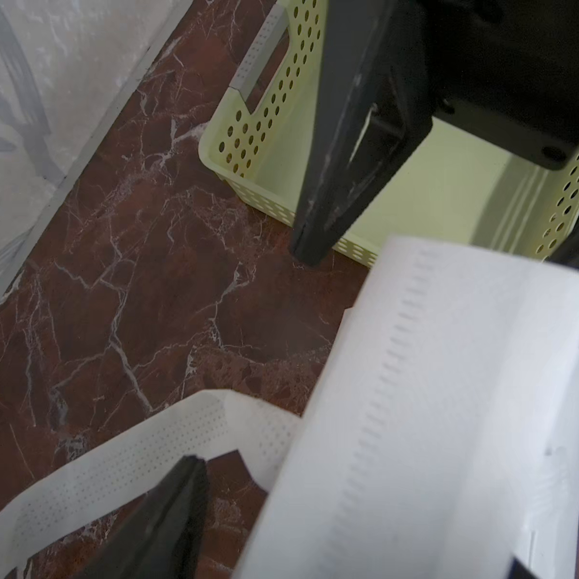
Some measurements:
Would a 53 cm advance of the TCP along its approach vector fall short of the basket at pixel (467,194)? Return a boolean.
False
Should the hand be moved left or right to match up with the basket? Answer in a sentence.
For alignment with the basket, the direction of travel is right.
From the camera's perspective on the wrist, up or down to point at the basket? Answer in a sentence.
Seen from the hand camera, aiming at the basket calls for a shift up.
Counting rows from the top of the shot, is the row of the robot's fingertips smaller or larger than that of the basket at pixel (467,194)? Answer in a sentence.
The row number is larger for the robot's fingertips.
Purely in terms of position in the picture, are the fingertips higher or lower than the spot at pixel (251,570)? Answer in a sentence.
The fingertips are higher in the picture.
